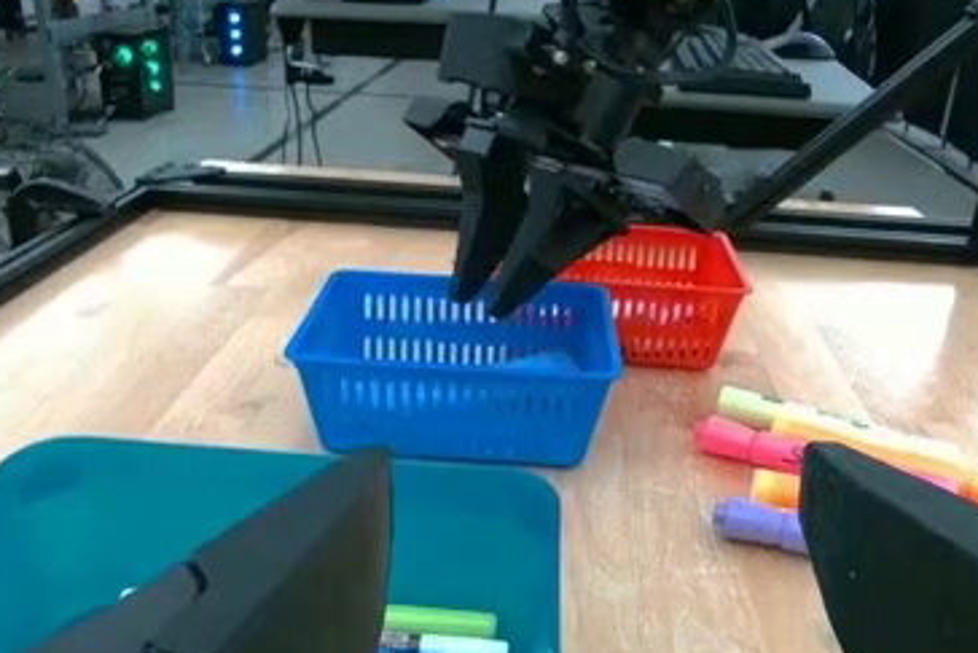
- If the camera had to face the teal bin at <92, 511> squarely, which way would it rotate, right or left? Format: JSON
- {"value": "left"}
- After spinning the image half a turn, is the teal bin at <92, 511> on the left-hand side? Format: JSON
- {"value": "no"}
